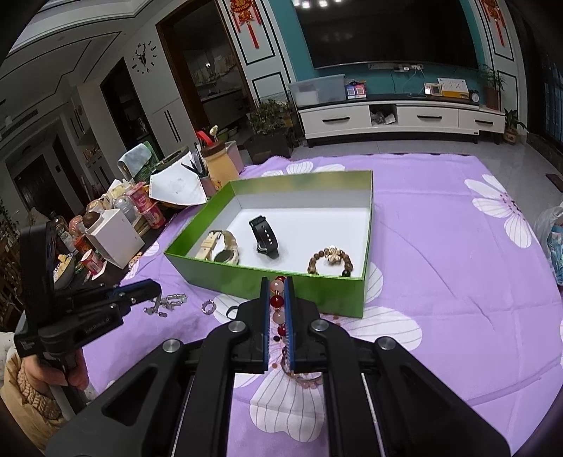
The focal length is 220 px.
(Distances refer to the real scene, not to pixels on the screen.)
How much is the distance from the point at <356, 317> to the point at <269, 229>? approx. 0.160 metres
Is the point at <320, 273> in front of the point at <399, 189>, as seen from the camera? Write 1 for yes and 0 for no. 1
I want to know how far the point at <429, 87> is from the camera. approx. 1.293 metres
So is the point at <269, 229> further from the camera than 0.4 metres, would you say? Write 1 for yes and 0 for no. 0
